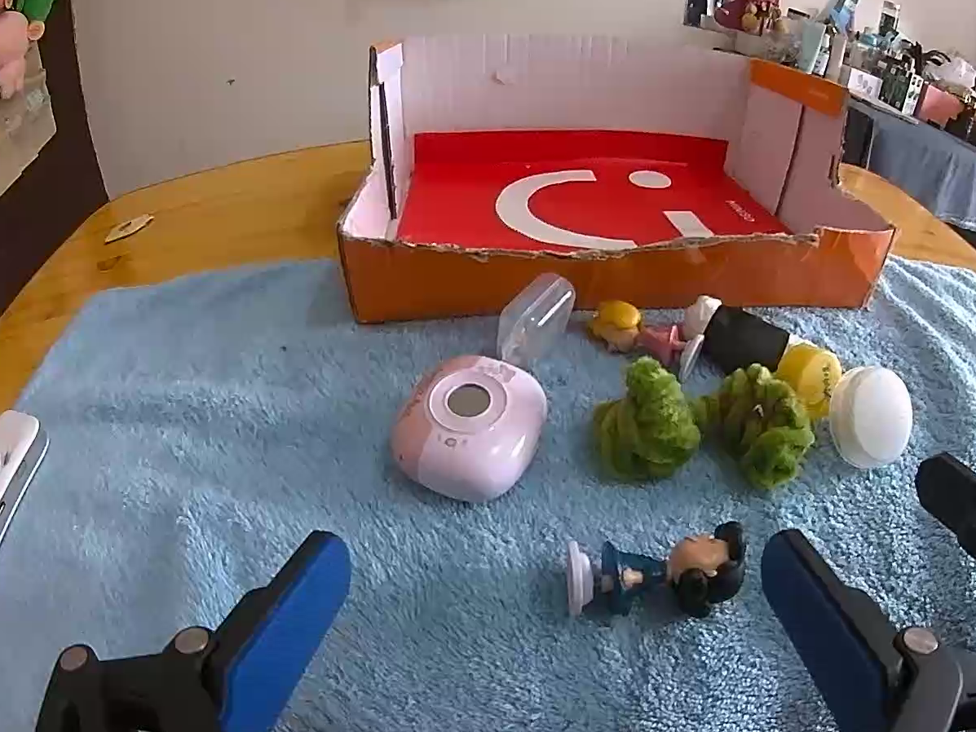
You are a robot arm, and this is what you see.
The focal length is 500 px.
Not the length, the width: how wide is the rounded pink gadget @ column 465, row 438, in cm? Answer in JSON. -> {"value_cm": 4}
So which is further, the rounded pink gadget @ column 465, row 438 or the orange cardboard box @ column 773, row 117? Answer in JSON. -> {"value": "orange cardboard box"}
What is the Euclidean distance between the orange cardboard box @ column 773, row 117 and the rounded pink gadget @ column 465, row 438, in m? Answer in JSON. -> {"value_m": 0.33}
